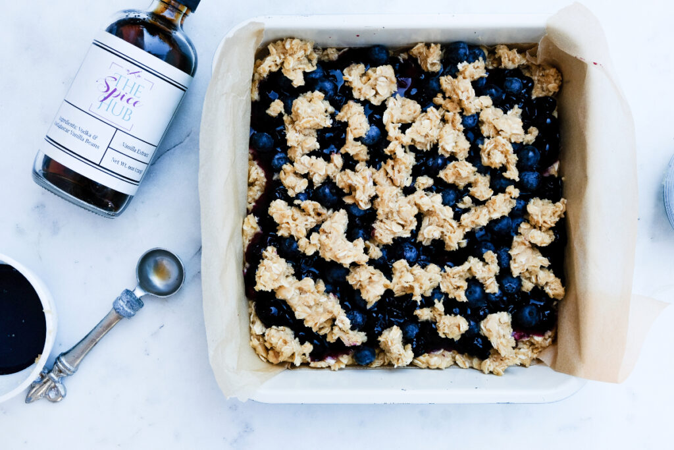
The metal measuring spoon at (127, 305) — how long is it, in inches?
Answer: 5.1
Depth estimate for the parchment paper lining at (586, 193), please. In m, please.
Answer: 0.403
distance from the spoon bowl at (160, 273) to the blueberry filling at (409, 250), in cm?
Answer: 15.7
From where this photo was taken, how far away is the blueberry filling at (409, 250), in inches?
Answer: 16.5
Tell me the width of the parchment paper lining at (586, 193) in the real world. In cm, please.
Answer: 24.5
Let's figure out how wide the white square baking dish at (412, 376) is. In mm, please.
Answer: 232
